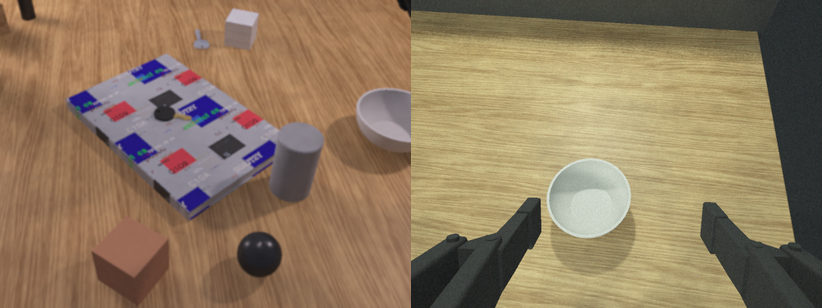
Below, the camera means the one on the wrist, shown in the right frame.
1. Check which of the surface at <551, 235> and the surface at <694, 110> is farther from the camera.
surface at <694, 110>
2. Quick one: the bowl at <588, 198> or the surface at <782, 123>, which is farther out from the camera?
surface at <782, 123>
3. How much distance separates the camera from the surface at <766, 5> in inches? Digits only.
20.2
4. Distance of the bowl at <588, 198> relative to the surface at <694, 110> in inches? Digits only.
8.6
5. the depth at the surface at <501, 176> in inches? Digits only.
16.4
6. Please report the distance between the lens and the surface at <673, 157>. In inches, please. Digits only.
16.8
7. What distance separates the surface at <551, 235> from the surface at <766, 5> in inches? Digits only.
20.2
